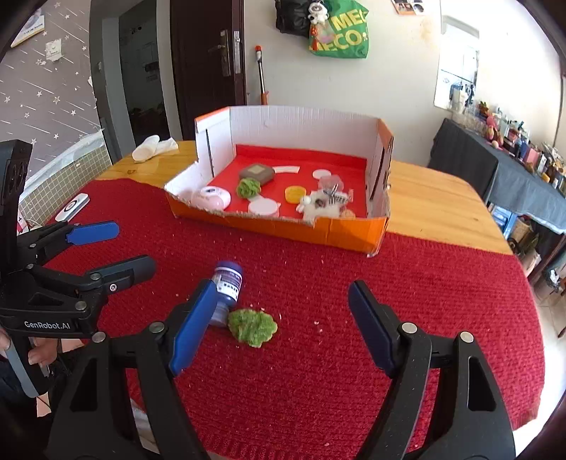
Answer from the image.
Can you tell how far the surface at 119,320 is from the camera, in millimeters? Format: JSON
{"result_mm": 163}
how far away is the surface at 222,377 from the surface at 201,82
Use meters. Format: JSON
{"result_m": 1.393}
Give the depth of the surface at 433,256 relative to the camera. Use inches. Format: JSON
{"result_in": 8.8}
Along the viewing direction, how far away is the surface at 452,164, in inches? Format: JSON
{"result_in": 34.9}
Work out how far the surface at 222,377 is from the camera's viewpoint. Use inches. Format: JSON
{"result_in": 5.4}
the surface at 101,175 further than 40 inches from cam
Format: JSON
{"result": false}
